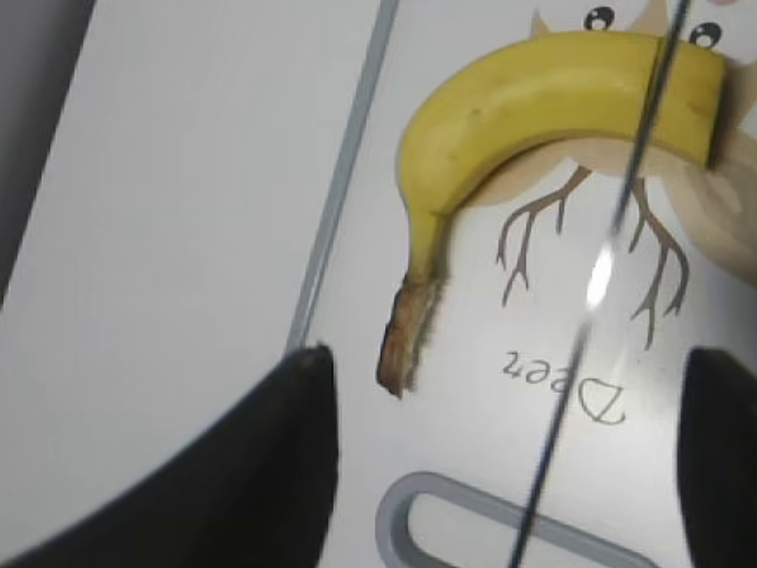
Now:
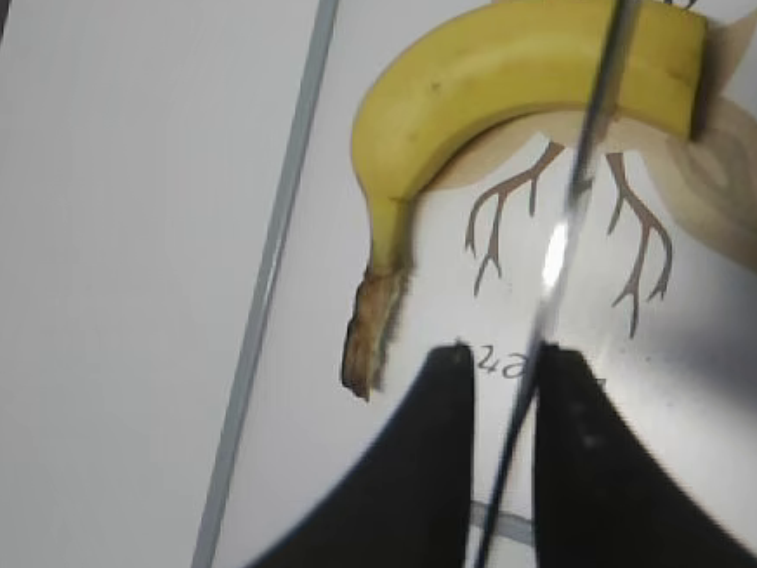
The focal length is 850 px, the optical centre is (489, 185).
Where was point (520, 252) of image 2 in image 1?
[546, 266]
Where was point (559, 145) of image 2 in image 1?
[587, 169]
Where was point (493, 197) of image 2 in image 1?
[524, 215]
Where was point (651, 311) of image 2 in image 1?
[667, 326]
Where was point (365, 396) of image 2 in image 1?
[398, 395]
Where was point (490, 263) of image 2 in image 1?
[518, 275]
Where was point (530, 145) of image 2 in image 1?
[560, 168]
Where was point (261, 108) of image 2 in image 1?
[314, 126]
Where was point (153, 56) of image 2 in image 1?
[217, 75]
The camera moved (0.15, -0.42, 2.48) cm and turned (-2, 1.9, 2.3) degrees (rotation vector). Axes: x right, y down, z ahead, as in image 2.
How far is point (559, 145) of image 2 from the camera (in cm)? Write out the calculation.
In image 1: (587, 169)
Lens distortion: small
Corrected for the turn = (587, 169) rotated by (2, -1.9, -2.3) degrees = (557, 136)
Disparity in y = 136 - 145 = -9 px, too small to triangulate
Depth: about 28.2 cm
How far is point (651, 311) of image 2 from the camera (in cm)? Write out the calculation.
In image 1: (667, 326)
Lens distortion: small
Corrected for the turn = (667, 326) rotated by (2, -1.9, -2.3) degrees = (642, 288)
Disparity in y = 288 - 311 = -23 px
Pixels from centre = 288 - 185 = 103 px
Depth = (focal length * move down - pixels from centre * move ahead) / disparity = (850 * (-0.42) - 103 * 2.48) / (-23) = (-357 - 255.44) / (-23) = -612.44 / (-23) = 26.6 cm
